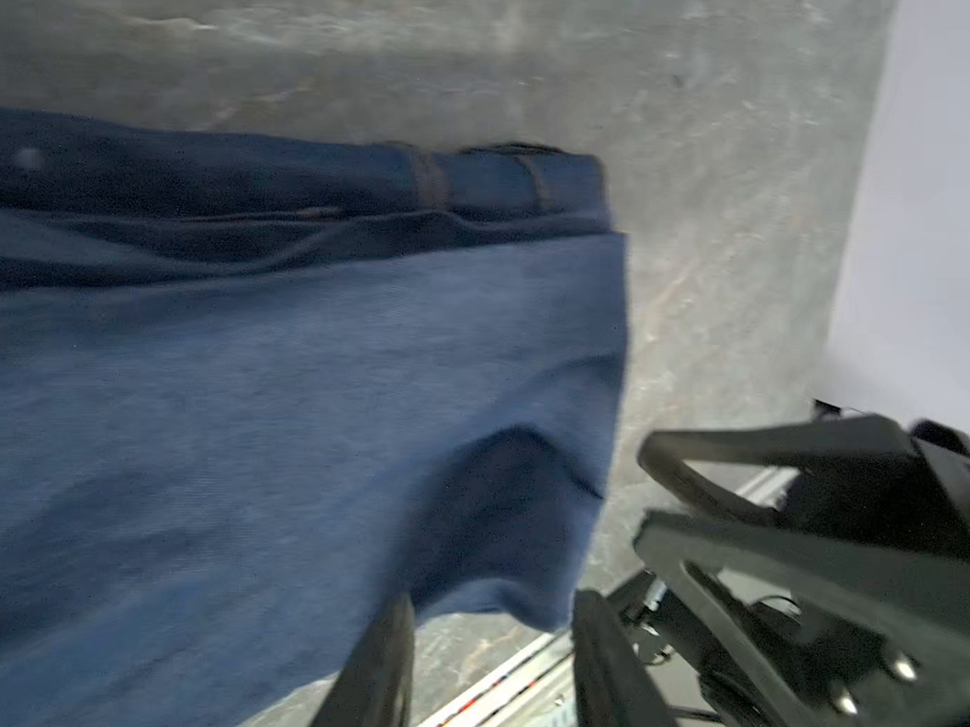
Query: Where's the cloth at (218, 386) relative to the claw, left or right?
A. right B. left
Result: B. left
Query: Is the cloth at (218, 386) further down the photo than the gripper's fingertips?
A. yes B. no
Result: B. no
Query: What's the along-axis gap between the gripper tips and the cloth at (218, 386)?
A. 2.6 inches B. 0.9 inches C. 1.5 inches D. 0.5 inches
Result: A. 2.6 inches
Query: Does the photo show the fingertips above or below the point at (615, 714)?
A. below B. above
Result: B. above
